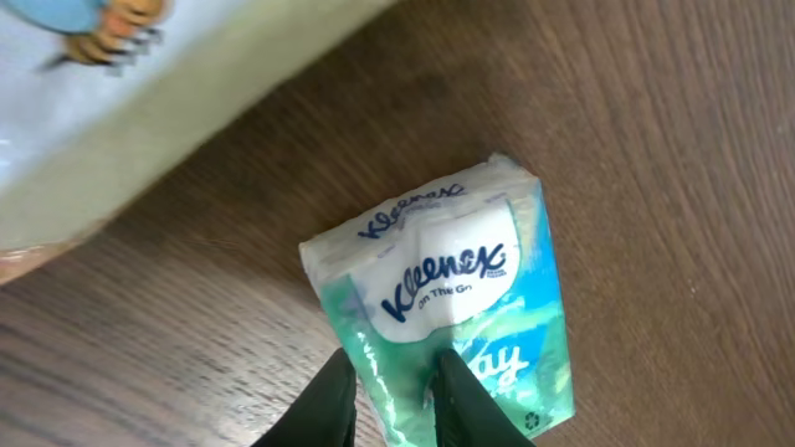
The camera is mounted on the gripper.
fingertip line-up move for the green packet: Right: 0.8 centimeters and up: 2.8 centimeters.
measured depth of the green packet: 8.2 centimeters.
